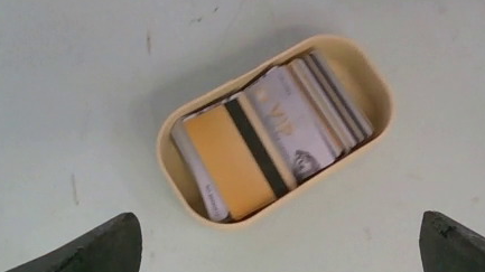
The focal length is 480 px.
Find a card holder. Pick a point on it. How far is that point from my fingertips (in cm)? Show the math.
Where the fingertips would meet: pixel (279, 222), depth ~ 14.9 cm
Card holder: pixel (363, 82), depth ~ 41.1 cm
Ahead = object depth - fingertip depth = 41.1 - 14.9 = 26.2 cm
Right of the fingertips ~ 6.9 cm
Down from the fingertips ~ -8.9 cm
Distance = sqrt(ahead**2 + right**2 + down**2) = sqrt(26.2**2 + 6.9**2 + (-8.9)**2) = 28.5 cm
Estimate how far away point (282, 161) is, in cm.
37.2
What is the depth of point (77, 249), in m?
0.110
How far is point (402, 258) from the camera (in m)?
0.404
